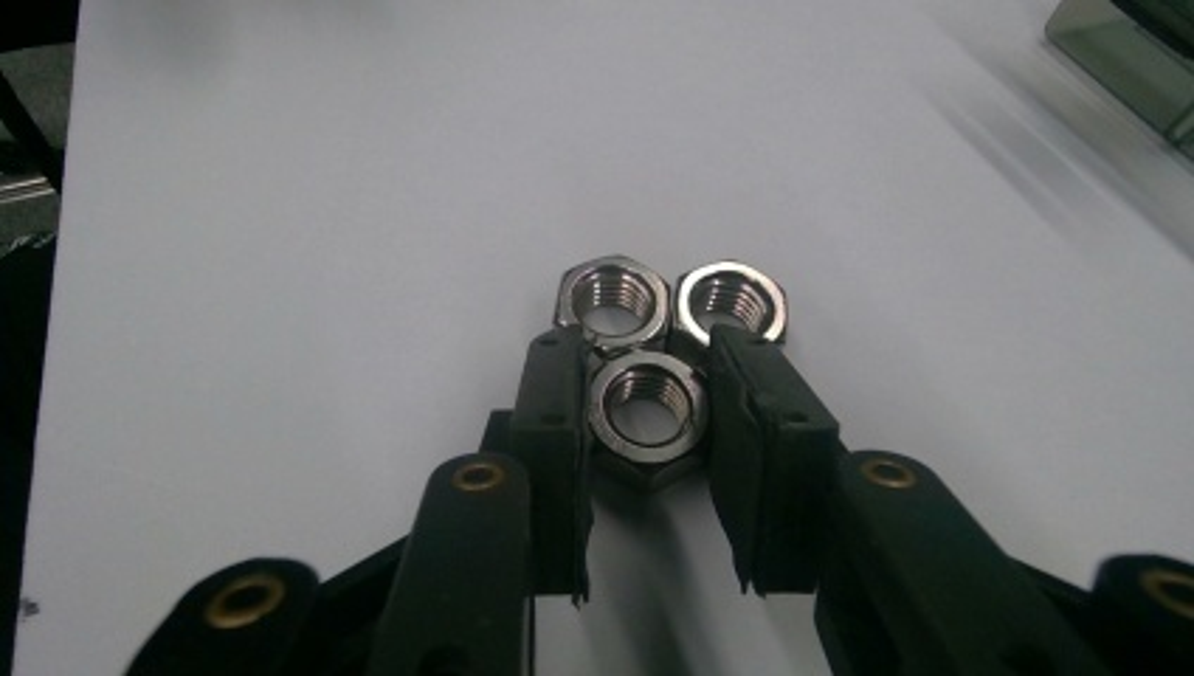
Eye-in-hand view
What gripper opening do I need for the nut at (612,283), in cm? 1.7
